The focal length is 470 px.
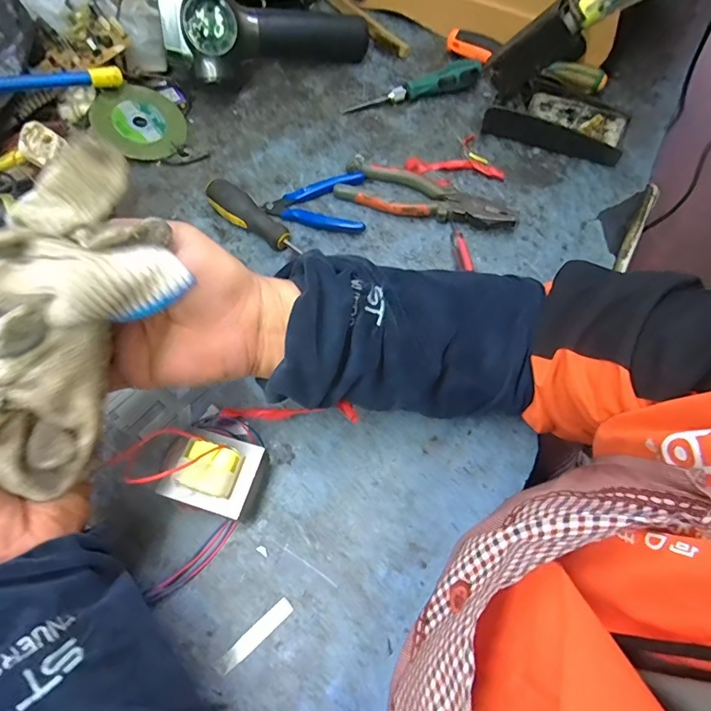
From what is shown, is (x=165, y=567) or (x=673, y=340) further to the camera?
(x=165, y=567)

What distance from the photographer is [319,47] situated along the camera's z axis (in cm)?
61.1

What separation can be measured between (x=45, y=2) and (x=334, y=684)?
76.3 cm

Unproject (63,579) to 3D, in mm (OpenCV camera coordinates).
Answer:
(-153, 118, 244)

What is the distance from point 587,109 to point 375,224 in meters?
0.30

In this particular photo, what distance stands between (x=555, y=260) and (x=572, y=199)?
87 mm

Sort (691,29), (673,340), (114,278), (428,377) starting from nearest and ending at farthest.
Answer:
1. (114,278)
2. (673,340)
3. (428,377)
4. (691,29)

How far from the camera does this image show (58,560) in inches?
9.70

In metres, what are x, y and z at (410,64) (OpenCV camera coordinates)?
(0.075, -0.393, 0.633)

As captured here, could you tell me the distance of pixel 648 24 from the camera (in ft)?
2.26

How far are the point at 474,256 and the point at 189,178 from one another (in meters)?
0.34

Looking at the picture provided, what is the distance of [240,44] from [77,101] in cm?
20.5

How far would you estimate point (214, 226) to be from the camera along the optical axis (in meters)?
0.52

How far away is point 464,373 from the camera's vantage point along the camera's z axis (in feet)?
1.09

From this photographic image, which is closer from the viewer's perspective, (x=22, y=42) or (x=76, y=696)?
(x=76, y=696)

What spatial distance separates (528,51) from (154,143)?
1.414ft

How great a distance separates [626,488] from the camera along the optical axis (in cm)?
24.5

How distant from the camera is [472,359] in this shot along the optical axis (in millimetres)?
332

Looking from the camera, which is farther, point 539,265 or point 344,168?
point 344,168

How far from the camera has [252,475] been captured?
14.13 inches

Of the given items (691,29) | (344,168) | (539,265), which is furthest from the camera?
(691,29)

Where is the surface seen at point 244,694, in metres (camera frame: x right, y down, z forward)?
(-0.079, 0.242, 0.334)

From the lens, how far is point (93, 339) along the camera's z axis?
23.9cm
